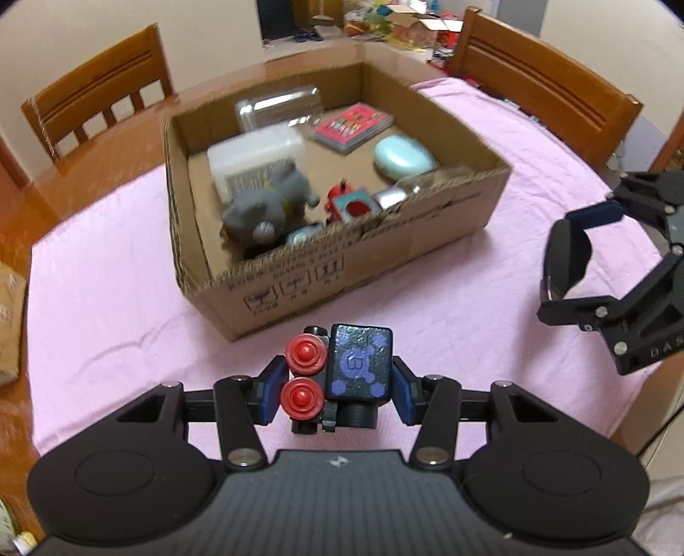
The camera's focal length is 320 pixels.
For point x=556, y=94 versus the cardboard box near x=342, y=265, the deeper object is point x=556, y=94.
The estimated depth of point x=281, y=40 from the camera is 102.2 inches.
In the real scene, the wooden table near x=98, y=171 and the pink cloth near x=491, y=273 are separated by 20.7 inches, point to point.
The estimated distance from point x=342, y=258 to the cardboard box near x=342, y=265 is 0.3 inches.
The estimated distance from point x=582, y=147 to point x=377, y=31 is 127.9 inches.
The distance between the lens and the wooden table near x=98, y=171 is 13.8 inches.
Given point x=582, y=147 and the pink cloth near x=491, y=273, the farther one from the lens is point x=582, y=147.
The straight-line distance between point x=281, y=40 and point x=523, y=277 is 141.8 inches.
